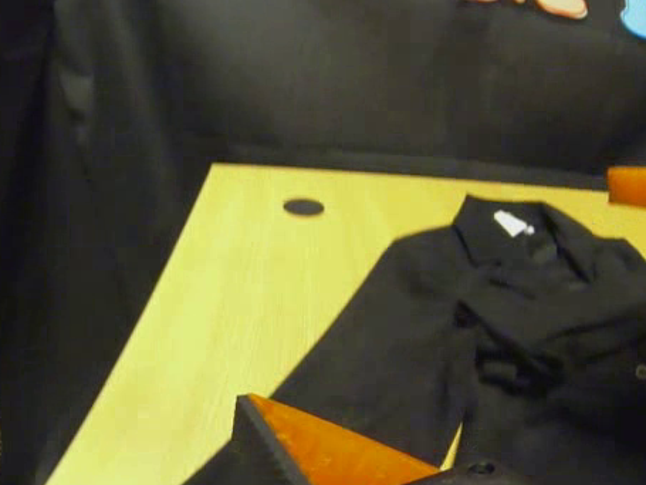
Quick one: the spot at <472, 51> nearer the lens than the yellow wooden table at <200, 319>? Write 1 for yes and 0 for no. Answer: 0
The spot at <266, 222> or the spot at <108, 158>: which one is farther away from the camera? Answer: The spot at <108, 158>
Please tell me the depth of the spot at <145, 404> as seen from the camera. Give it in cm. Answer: Approximately 28 cm
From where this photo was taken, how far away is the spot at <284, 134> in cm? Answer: Approximately 84 cm
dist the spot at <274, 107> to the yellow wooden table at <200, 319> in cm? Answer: Approximately 57 cm
